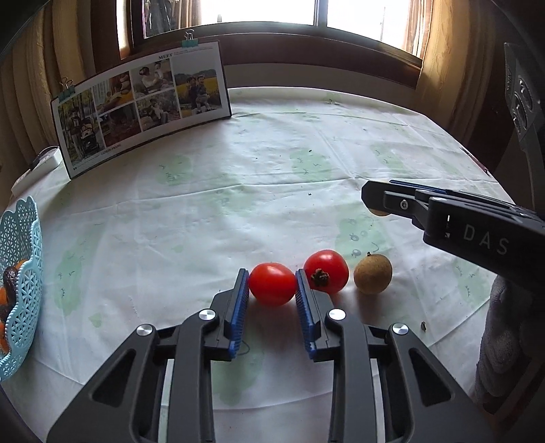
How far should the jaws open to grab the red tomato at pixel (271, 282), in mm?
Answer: The true width of the red tomato at pixel (271, 282) is 26mm.
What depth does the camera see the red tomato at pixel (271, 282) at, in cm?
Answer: From the viewpoint of this photo, the red tomato at pixel (271, 282) is 10.9cm away.
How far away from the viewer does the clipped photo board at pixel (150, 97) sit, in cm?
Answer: The clipped photo board at pixel (150, 97) has a depth from the camera of 23.2cm.
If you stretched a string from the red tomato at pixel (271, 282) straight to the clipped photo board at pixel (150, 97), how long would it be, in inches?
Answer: The clipped photo board at pixel (150, 97) lies at a distance from the red tomato at pixel (271, 282) of about 12.1in.
